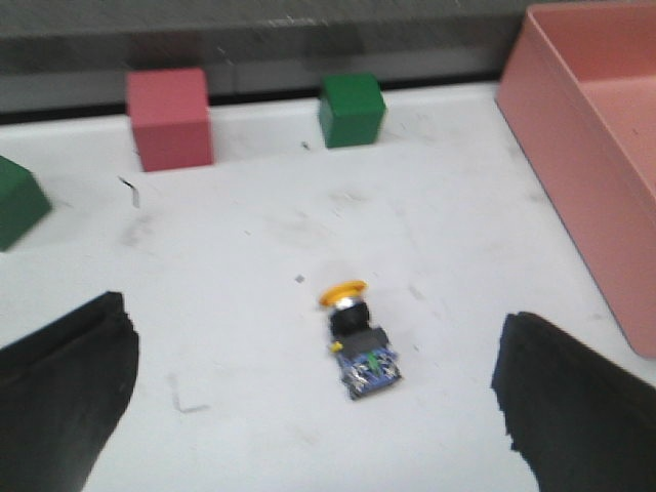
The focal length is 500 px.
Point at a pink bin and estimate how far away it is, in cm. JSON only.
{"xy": [577, 94], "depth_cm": 39.8}
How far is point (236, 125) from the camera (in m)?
0.467
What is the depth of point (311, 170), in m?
0.449
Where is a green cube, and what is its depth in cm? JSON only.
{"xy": [352, 110], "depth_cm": 42.9}
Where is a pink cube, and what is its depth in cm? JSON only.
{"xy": [167, 99], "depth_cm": 39.6}
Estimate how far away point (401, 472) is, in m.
0.327
